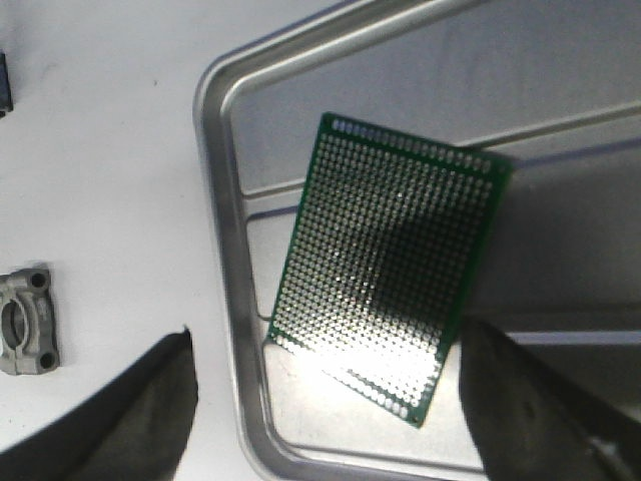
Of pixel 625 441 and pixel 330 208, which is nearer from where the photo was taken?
pixel 625 441

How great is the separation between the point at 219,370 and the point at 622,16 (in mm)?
168

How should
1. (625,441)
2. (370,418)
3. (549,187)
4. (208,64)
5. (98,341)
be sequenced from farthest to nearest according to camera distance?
1. (98,341)
2. (208,64)
3. (370,418)
4. (549,187)
5. (625,441)

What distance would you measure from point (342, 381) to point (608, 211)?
0.09 meters

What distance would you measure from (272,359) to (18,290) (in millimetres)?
155

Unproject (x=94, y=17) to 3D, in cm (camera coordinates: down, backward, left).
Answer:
(-9.3, -22.0, 9.8)

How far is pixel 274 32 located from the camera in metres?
0.16

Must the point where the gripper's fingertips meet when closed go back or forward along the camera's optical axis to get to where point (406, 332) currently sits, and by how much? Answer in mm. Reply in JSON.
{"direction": "forward", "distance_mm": 27}

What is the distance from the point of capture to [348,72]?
15.0 cm

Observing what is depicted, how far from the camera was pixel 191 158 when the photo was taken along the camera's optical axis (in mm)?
193

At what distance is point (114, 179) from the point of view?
8.67 inches

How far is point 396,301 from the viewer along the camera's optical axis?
144 millimetres

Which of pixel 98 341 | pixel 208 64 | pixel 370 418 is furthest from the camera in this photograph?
pixel 98 341

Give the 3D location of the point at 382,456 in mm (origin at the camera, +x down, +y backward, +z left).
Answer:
(69, -152, -20)

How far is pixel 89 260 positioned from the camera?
0.23m

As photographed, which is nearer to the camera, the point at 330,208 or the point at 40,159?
the point at 330,208

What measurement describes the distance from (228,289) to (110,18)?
131 mm

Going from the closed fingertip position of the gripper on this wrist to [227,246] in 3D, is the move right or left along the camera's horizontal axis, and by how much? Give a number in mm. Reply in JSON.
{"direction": "left", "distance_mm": 35}

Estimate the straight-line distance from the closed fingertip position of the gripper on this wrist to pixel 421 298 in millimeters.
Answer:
37

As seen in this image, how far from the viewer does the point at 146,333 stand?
215mm

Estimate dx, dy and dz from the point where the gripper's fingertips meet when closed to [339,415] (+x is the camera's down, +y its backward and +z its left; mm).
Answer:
(28, -43, -4)

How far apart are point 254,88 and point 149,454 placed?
0.12m

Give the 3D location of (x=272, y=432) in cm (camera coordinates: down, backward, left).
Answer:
(7.1, -17.4, 1.6)

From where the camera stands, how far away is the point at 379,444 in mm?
152

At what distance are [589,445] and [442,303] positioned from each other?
70 millimetres

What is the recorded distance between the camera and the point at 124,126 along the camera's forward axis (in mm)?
214

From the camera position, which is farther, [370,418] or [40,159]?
[40,159]
